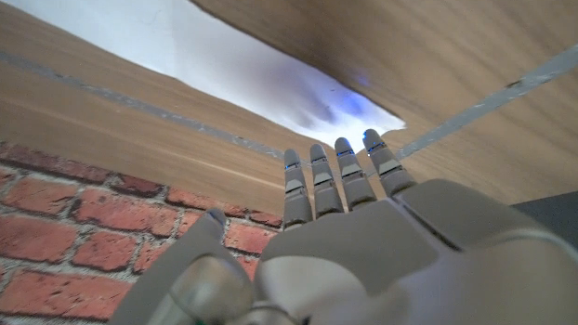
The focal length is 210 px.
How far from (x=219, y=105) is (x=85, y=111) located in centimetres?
19.5

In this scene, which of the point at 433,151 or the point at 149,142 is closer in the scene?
the point at 433,151

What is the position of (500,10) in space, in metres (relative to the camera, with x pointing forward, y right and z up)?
(0.124, 0.124, 0.082)

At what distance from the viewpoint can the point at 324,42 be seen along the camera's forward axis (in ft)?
0.50

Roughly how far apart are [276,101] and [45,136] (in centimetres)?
41.6

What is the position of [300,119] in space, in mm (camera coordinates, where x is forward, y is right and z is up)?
(222, 12, 42)

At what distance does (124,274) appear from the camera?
373 millimetres

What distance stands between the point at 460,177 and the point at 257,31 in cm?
29.4

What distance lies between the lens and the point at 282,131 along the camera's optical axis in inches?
9.55

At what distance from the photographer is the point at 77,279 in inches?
13.69

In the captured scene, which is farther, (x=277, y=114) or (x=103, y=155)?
(x=103, y=155)

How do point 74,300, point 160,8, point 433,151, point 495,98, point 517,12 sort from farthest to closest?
1. point 74,300
2. point 433,151
3. point 495,98
4. point 160,8
5. point 517,12

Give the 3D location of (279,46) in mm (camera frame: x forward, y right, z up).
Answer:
(160, -8, 81)

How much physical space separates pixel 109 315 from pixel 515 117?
59.4 centimetres

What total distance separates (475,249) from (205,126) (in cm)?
26.0

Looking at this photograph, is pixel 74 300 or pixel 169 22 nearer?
pixel 169 22

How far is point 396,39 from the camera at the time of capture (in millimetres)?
144

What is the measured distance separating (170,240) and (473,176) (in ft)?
1.71

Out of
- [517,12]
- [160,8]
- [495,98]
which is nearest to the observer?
[517,12]

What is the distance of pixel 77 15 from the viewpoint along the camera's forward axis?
161mm

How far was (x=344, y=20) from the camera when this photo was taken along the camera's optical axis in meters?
0.14

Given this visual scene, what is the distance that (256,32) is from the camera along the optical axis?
0.15 metres

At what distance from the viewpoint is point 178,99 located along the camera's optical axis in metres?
0.22
